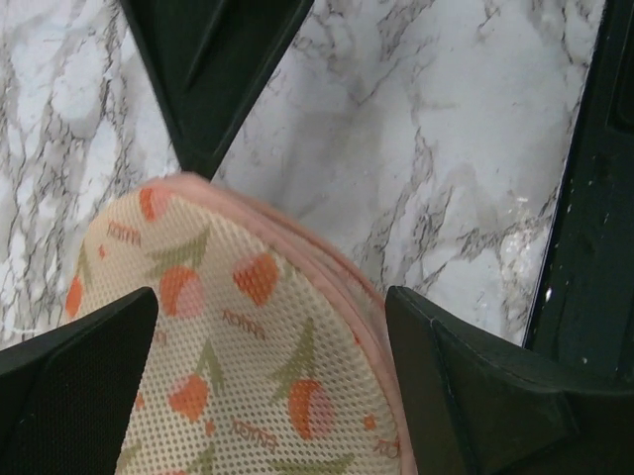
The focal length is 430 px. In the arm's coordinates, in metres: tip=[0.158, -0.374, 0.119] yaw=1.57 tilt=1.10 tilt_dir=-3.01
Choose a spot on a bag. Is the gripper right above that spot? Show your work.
Bag: at (267, 398)
Where the gripper would land: (277, 298)
Offset right in the image ≈ -0.010 m
Offset up in the image ≈ -0.039 m
Image right, in the arm's axes = (cos(yaw), sin(yaw)) = (cos(1.57), sin(1.57)) = (0.001, 1.000)
Image up, in the arm's axes = (-sin(yaw), cos(yaw)) = (-1.000, 0.001)
Move = offset right × image right + offset up × image up = -0.010 × (0.001, 1.000) + (-0.039) × (-1.000, 0.001) = (0.039, -0.010) m
Target = tip + move = (0.158, -0.374) + (0.039, -0.010) = (0.197, -0.384) m
Distance to move = √(0.039² + (-0.010)²) = 0.040 m
Lined up (within 0.02 m)? 0.040 ≥ 0.02, so no
